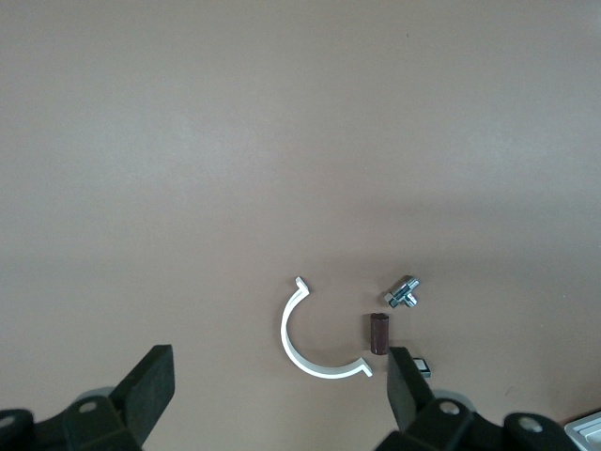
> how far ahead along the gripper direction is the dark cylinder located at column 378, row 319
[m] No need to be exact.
0.41
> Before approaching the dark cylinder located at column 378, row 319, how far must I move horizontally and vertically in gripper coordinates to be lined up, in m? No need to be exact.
right: 0.13; down: 0.12
